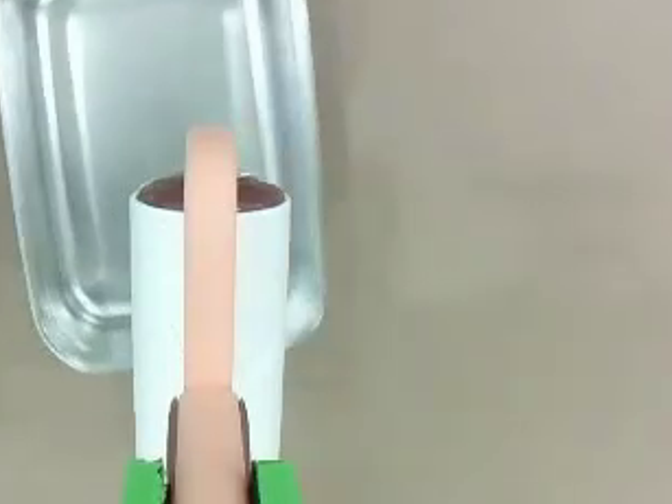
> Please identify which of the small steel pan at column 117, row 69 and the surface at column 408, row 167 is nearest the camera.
small steel pan at column 117, row 69
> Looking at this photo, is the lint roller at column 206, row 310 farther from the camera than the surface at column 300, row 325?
No.
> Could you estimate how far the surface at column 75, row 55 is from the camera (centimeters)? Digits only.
32.8
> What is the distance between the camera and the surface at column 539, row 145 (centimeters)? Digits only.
41.1
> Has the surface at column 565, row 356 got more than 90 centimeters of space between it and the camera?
No.
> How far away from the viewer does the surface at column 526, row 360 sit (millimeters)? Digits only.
433
